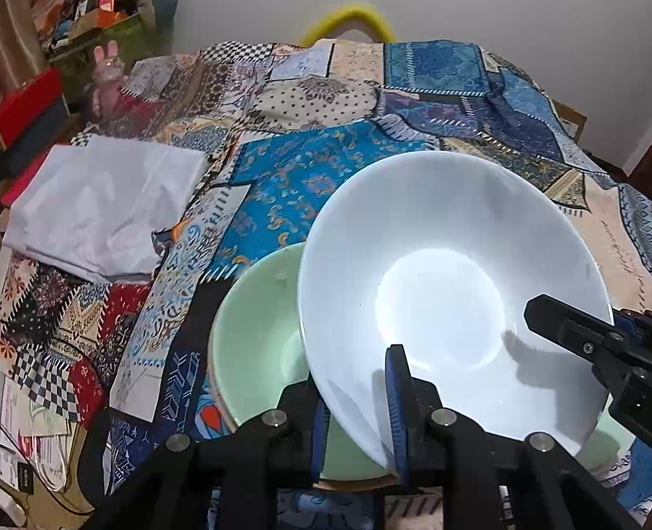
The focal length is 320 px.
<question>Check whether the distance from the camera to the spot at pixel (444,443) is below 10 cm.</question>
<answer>yes</answer>
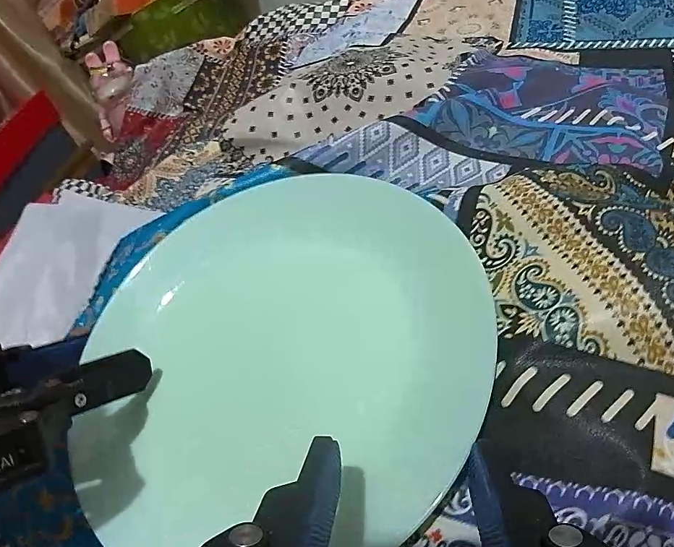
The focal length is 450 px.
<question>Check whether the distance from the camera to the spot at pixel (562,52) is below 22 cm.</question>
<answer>no</answer>
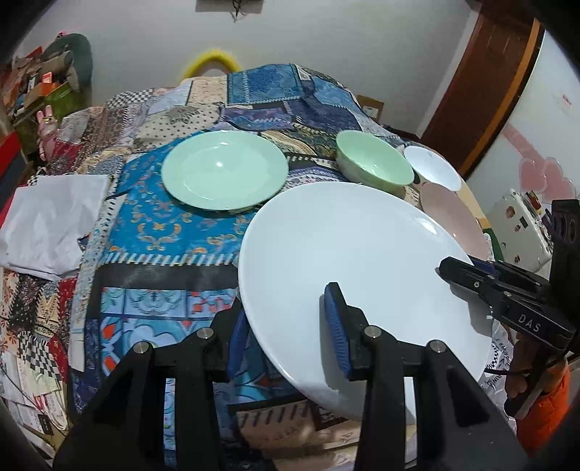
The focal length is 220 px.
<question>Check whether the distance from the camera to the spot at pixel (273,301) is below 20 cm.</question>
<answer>yes</answer>
